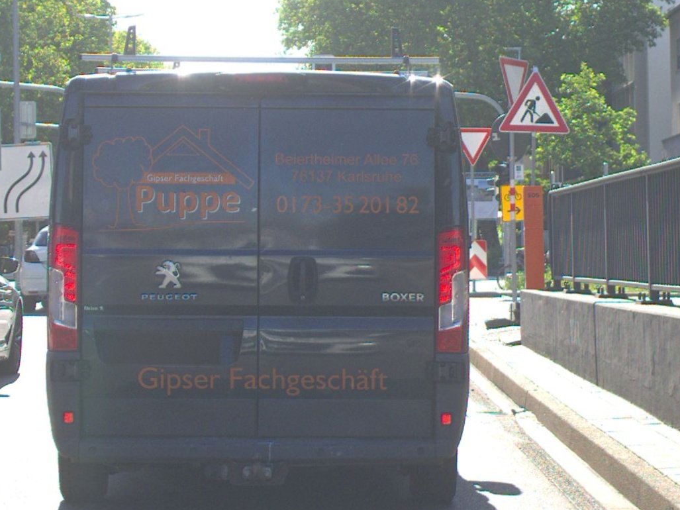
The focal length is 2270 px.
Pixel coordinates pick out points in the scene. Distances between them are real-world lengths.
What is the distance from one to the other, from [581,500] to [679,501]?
1106 mm

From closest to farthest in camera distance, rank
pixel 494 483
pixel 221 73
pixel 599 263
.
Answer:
1. pixel 221 73
2. pixel 494 483
3. pixel 599 263

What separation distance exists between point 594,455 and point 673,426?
0.59 metres

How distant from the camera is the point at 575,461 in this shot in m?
13.9

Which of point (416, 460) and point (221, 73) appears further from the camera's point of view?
point (221, 73)

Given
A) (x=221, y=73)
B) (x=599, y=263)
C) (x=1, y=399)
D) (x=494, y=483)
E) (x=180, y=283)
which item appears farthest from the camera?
(x=599, y=263)

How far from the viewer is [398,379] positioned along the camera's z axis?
34.3 ft

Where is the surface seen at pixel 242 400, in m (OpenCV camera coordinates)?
(-0.45, 0.67, 10.48)

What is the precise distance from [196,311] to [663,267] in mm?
7428

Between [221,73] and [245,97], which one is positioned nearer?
[245,97]

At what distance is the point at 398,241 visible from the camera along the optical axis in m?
10.5

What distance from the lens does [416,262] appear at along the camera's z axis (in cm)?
1048

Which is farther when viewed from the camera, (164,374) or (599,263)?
(599,263)

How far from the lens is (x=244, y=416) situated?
34.4 feet

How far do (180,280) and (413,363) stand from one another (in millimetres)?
1139

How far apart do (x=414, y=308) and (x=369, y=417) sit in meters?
0.55

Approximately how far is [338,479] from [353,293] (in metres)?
0.86

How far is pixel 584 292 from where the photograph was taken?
70.5 feet

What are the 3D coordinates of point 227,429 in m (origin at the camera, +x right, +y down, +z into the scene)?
(-0.52, 0.80, 10.51)

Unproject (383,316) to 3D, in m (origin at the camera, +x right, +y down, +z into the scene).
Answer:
(0.20, 0.28, 10.43)

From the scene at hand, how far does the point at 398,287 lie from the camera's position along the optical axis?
34.4ft

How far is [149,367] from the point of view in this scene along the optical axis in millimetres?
10489

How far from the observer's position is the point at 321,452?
10.5 m
